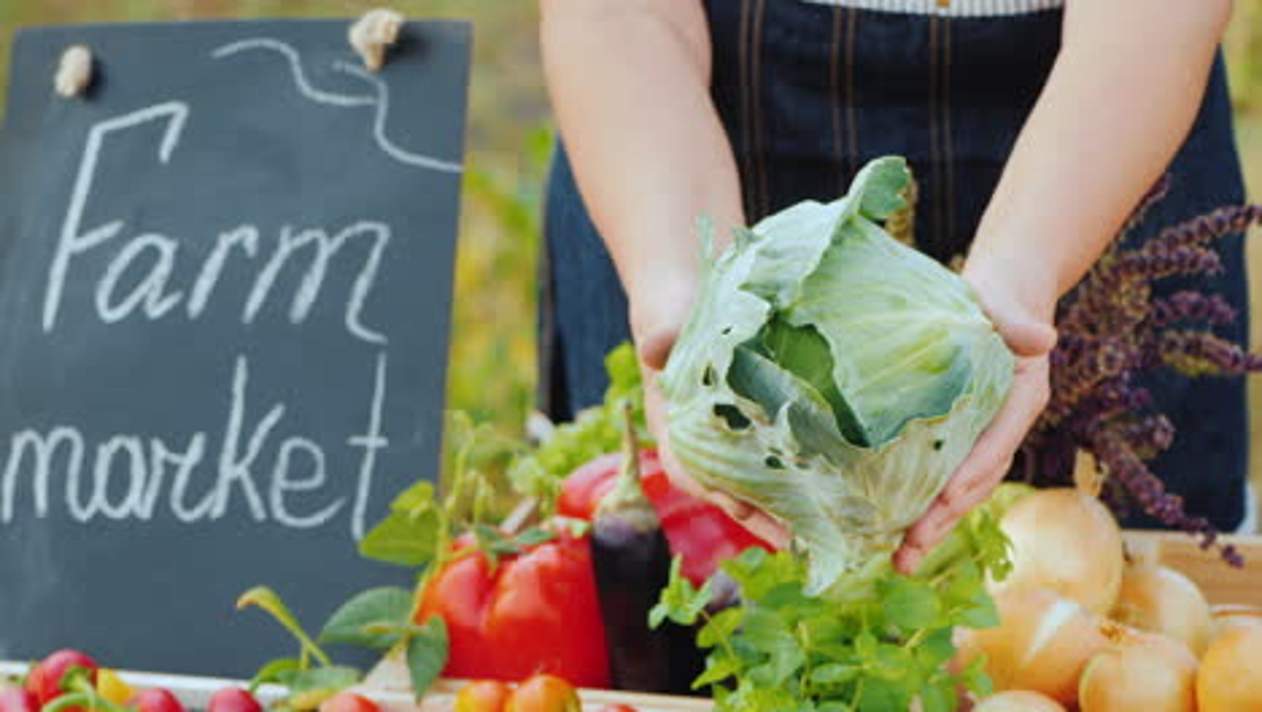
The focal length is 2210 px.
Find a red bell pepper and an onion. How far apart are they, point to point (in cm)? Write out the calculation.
Red bell pepper: pixel (672, 508), depth: about 111.4 cm
Onion: pixel (1036, 643), depth: about 100.4 cm
Offset across the image: about 17.2 cm
Depth offset = 111.4 - 100.4 = 11.0 cm
Straight-line distance = sqrt(offset across the image^2 + depth offset^2) = sqrt(17.2^2 + 11.0^2) = 20.4 cm
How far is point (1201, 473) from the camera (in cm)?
136.4
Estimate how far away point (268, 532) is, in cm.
124.6
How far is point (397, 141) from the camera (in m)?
1.315
